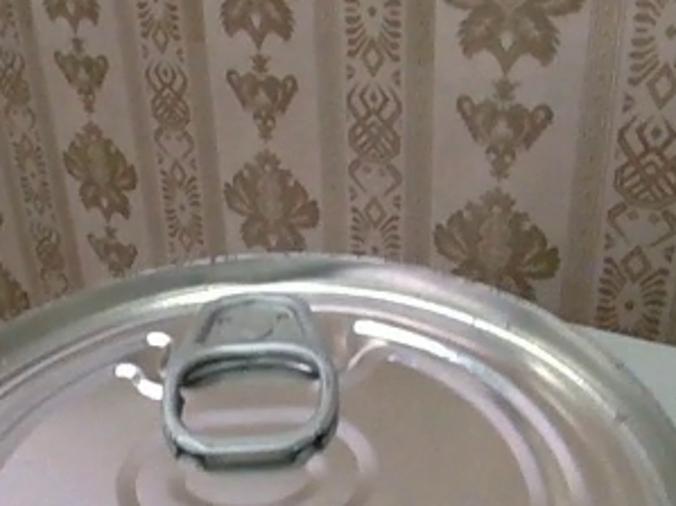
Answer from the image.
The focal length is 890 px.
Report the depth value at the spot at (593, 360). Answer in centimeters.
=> 10.3 centimeters
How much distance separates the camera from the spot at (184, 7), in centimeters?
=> 51.0 centimeters
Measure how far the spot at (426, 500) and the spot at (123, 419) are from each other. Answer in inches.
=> 1.4 inches
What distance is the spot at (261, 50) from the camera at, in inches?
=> 19.6 inches
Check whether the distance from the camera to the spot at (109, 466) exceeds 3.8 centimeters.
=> yes
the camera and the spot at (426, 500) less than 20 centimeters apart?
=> yes
